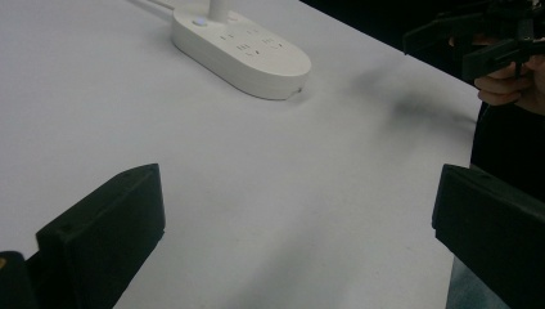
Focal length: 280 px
straight-line distance the spot at x=325, y=56 to the lamp near x=241, y=45: 17.1 cm
the lamp near x=241, y=45 depth from viewpoint: 29.6 cm
the spot at x=215, y=277 depth: 15.2 cm
point-to-point distance the spot at x=256, y=225–the spot at x=215, y=277: 4.2 cm
the spot at x=325, y=56 distance from lens: 41.9 cm
the spot at x=321, y=75 behind the spot at x=512, y=285 (depth): 30.5 cm
